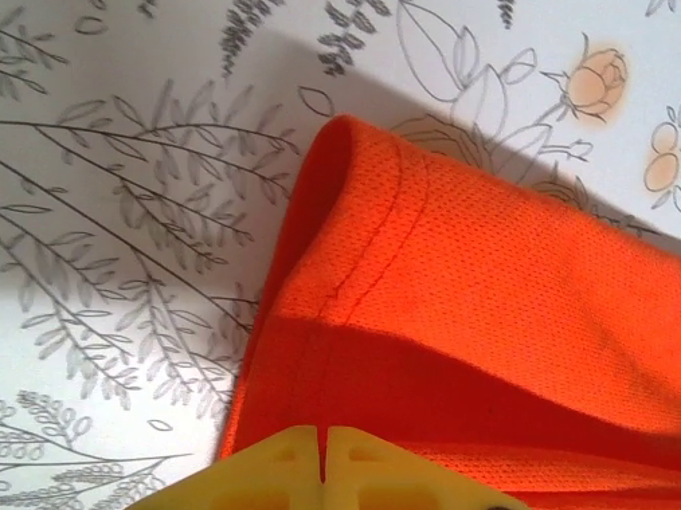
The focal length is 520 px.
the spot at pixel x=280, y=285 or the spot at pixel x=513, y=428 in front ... spot at pixel x=280, y=285
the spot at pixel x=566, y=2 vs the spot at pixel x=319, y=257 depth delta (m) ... 0.022
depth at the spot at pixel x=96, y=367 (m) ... 0.113
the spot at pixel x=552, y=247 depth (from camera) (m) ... 0.127
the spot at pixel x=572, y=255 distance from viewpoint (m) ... 0.132
